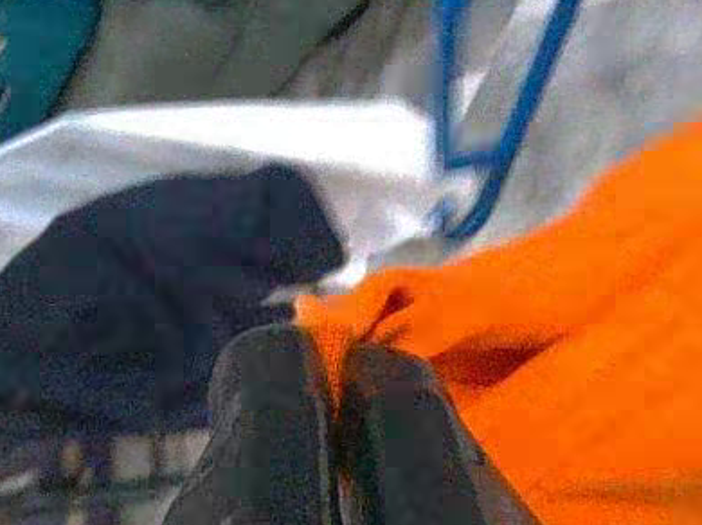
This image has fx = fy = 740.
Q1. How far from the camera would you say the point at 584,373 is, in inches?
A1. 4.5 inches

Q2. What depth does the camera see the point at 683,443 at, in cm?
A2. 11.3 centimeters

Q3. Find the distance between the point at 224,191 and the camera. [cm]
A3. 66.3 centimeters

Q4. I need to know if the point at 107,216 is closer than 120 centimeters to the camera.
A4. yes

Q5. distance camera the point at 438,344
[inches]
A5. 4.2 inches

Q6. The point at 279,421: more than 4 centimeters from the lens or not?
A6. yes

